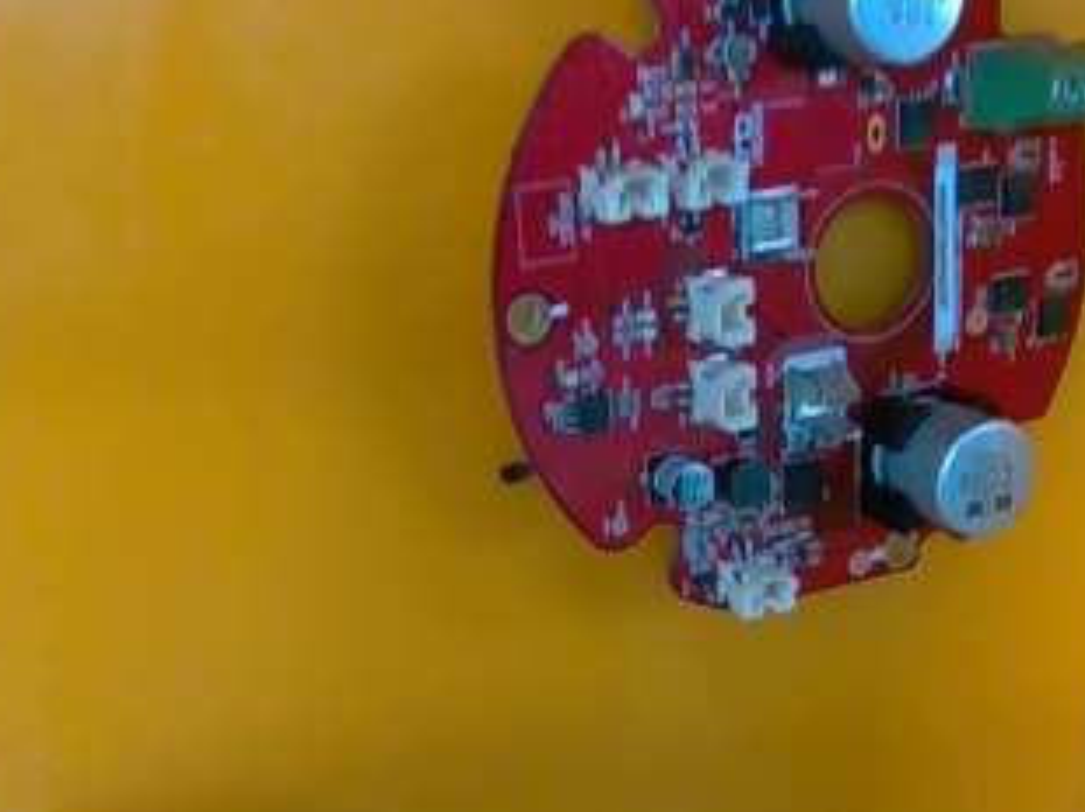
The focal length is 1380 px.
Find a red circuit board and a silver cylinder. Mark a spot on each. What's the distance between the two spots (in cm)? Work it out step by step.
Red circuit board: pixel (610, 383), depth ≈ 17.5 cm
Silver cylinder: pixel (960, 467), depth ≈ 17.6 cm
Gap across the image ≈ 4.7 cm
Depth gap = 17.6 - 17.5 = 0.1 cm
Distance = sqrt(gap across the image^2 + depth gap^2) = sqrt(4.7^2 + 0.1^2) = 4.7 cm
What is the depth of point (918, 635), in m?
0.209
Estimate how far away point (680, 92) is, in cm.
16.7
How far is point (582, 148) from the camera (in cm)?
16.5
